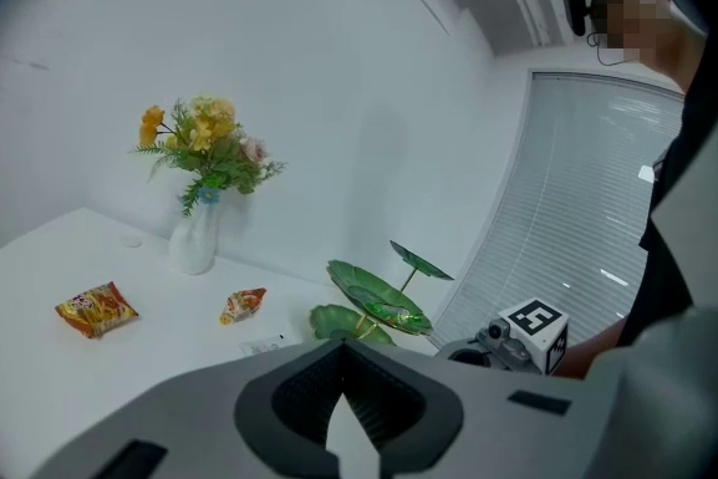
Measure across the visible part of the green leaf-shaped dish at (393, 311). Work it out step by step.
Actual size ≈ 19.0 cm
Opposite edges: (328, 265), (429, 332)
Apparent size = √((429 − 328)² + (332 − 265)²) = 121 px
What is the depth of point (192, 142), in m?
0.227
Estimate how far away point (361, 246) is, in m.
0.666
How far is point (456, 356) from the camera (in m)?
0.188
